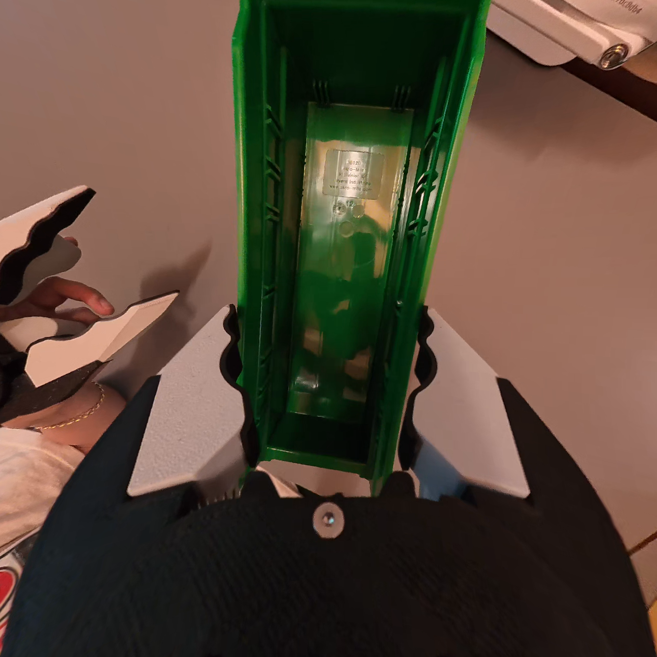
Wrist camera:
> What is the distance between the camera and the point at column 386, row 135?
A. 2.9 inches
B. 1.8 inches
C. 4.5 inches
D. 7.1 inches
D
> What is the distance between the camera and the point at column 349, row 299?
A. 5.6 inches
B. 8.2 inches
B
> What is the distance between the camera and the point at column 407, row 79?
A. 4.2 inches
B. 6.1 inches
B
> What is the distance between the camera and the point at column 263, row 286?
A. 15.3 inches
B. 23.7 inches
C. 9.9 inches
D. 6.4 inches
D
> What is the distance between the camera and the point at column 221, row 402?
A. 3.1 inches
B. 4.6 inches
A
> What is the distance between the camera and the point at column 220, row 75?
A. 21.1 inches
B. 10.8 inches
B
